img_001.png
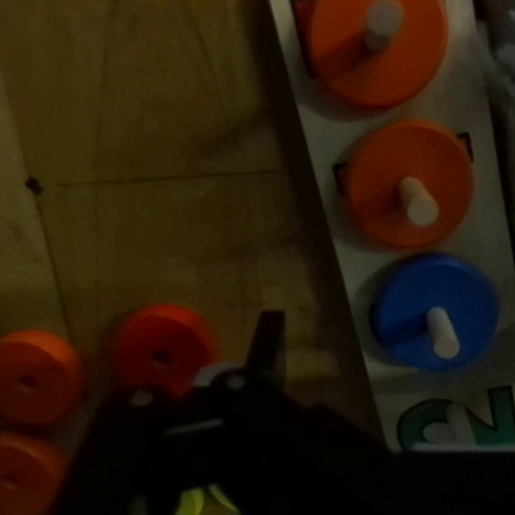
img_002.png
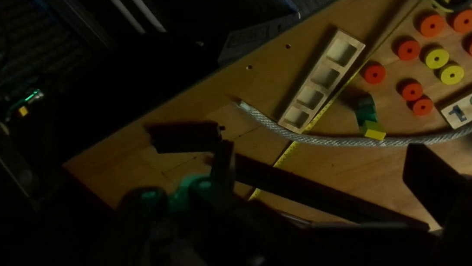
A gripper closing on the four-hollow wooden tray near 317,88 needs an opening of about 5.7 centimetres.
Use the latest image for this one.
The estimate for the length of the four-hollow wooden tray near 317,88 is 21.9 centimetres.
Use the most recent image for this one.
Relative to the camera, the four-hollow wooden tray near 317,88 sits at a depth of 58.8 centimetres.
